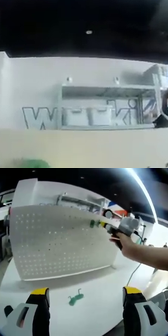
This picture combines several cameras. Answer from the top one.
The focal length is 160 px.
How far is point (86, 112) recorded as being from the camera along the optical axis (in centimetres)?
206.5

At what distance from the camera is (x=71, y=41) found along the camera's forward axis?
103.40 inches

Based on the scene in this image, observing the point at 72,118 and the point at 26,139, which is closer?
the point at 26,139

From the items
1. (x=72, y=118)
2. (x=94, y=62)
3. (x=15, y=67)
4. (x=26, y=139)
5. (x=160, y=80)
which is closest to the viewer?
(x=26, y=139)

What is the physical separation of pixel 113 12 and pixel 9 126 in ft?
7.903

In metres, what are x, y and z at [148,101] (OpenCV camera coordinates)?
(1.227, 0.279, 2.816)

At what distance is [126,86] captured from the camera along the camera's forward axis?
226.4 centimetres

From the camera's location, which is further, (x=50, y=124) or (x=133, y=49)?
(x=133, y=49)

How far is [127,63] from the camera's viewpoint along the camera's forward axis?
3116 millimetres

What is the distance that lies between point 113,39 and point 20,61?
171.7cm

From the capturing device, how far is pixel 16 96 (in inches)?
100.62

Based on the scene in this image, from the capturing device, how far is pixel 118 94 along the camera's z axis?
2632mm

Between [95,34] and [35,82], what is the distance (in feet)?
4.326

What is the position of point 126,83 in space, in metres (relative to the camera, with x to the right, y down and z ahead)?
(0.799, -0.018, 2.958)

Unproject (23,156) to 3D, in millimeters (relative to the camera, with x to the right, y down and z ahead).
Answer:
(-47, 60, 115)

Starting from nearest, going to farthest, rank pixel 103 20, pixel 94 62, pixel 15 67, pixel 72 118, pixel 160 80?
pixel 72 118
pixel 103 20
pixel 160 80
pixel 15 67
pixel 94 62

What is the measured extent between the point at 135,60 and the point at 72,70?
53.31 inches

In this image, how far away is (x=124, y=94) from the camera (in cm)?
264.6

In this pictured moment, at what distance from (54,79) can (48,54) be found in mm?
506

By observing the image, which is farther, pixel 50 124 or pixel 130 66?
pixel 130 66

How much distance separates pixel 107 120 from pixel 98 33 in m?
1.354

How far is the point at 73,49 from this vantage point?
2.834 meters

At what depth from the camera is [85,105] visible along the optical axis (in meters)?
2.657
